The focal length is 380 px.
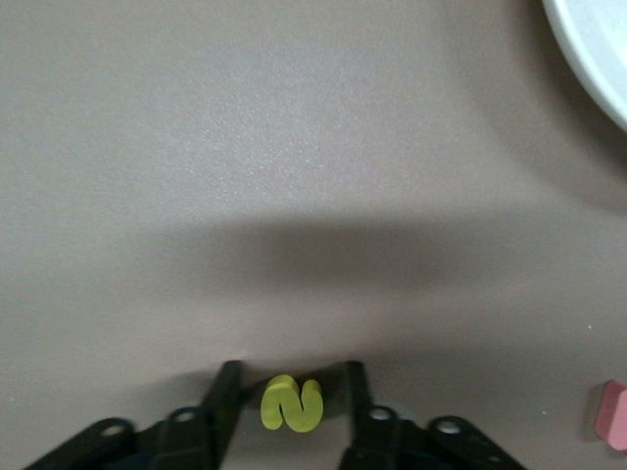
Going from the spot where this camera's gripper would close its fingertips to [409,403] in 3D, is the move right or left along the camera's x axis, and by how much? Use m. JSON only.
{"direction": "right", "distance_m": 0.048}

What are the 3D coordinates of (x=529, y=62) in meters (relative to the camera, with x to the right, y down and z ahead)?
(0.080, -0.067, 0.142)

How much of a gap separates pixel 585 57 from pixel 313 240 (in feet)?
0.365

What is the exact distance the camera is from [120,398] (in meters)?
0.153

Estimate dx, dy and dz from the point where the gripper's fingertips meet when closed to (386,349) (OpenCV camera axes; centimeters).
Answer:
(3.9, -1.8, -1.1)

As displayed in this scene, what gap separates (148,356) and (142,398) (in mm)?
18

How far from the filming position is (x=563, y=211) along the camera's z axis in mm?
148

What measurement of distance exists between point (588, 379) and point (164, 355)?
0.571 feet

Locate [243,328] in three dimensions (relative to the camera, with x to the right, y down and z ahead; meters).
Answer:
(-0.029, 0.036, 0.151)

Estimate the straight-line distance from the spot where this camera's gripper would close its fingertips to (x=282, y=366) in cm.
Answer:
1.6

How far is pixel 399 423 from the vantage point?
11.3cm

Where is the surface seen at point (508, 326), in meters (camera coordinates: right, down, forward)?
(0.078, 0.035, 0.153)

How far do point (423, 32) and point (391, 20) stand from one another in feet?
0.042

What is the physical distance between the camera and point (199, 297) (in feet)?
0.491

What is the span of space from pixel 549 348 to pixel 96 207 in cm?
18.9

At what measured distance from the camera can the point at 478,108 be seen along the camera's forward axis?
5.65 inches

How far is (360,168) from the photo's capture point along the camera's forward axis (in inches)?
5.72

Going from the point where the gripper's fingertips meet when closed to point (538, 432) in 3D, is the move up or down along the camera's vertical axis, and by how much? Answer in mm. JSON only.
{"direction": "down", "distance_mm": 19}

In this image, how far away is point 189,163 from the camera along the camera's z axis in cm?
14.4

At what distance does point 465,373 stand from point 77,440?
0.448ft

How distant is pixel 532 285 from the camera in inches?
5.95

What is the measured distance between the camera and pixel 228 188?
0.477 ft
